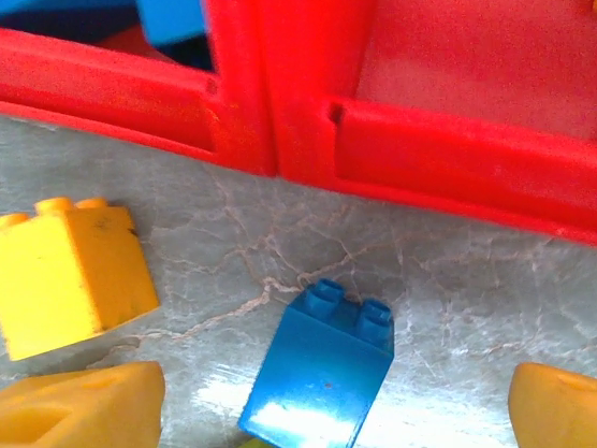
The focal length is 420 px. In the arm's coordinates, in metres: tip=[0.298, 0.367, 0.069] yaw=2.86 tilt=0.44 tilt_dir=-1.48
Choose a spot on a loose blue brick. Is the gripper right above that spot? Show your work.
Loose blue brick: at (320, 379)
Spot straight below the gripper: (349, 357)
Error right in the image ≈ -0.008 m
Error up in the image ≈ -0.006 m
Image right, in the arm's axes = (cos(yaw), sin(yaw)) = (cos(2.86), sin(2.86)) = (-0.961, 0.278)
Image up, in the arm's axes = (-sin(yaw), cos(yaw)) = (-0.278, -0.961)
Move = error right * image right + error up * image up = -0.008 * (-0.961, 0.278) + (-0.006) * (-0.278, -0.961) = (0.009, 0.004) m
New position = tip + move = (0.298, 0.367) + (0.009, 0.004) = (0.307, 0.371) m
Distance to move = sqrt(0.009^2 + 0.004^2) = 0.010 m
Lined up (within 0.02 m)? 0.010 < 0.02, so yes
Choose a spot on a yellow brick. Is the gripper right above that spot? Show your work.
Yellow brick: at (70, 277)
Spot straight below the gripper: (349, 357)
Error right in the image ≈ -0.080 m
Error up in the image ≈ 0.018 m
Image right, in the arm's axes = (cos(yaw), sin(yaw)) = (cos(2.86), sin(2.86)) = (-0.961, 0.278)
Image up, in the arm's axes = (-sin(yaw), cos(yaw)) = (-0.278, -0.961)
Move = error right * image right + error up * image up = -0.080 * (-0.961, 0.278) + 0.018 * (-0.278, -0.961) = (0.072, -0.040) m
New position = tip + move = (0.298, 0.367) + (0.072, -0.040) = (0.370, 0.327) m
Distance to move = sqrt(0.072^2 + (-0.040)^2) = 0.082 m
Lined up (within 0.02 m)? 0.082 >= 0.02, so no
